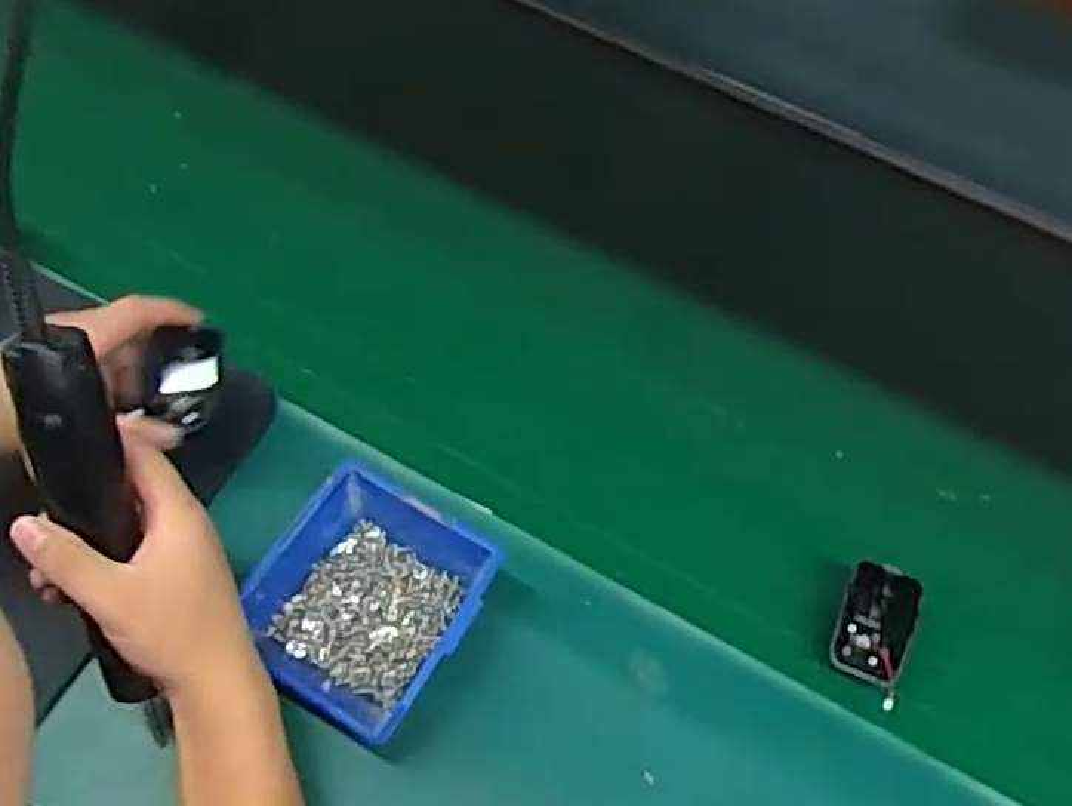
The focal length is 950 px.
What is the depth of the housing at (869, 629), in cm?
59.1
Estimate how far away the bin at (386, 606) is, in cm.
55.2
